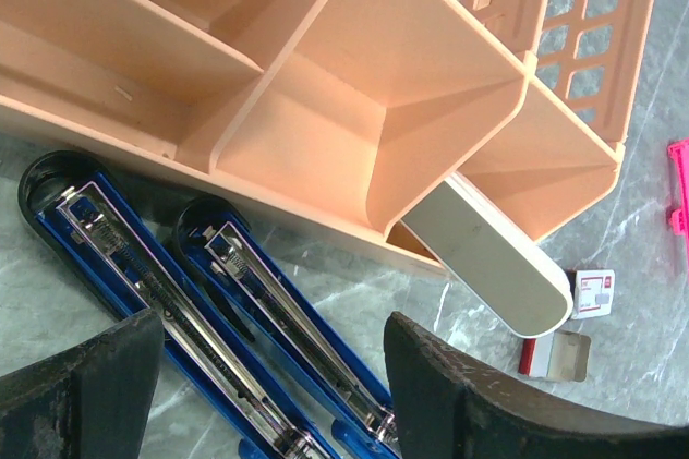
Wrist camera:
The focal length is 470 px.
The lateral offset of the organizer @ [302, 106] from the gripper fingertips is 0.4 inches to the right.
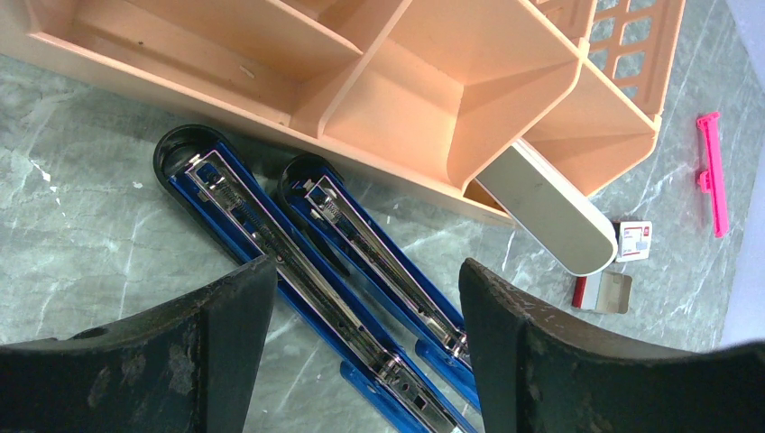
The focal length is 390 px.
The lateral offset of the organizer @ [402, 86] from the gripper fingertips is 0.6 inches to the right.
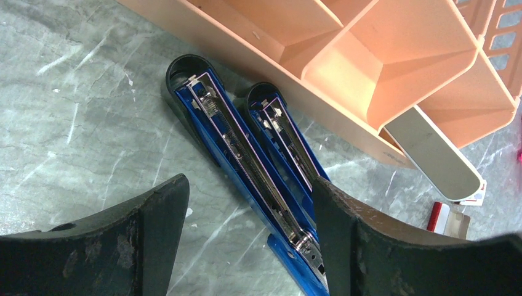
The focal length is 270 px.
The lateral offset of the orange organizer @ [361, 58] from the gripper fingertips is 3.1 inches to the right.
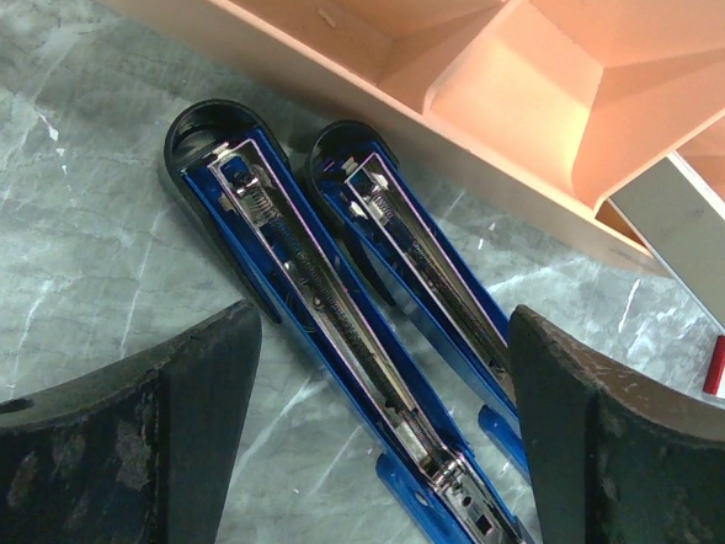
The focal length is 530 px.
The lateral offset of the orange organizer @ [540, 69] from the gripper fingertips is 2.1 inches to the right.
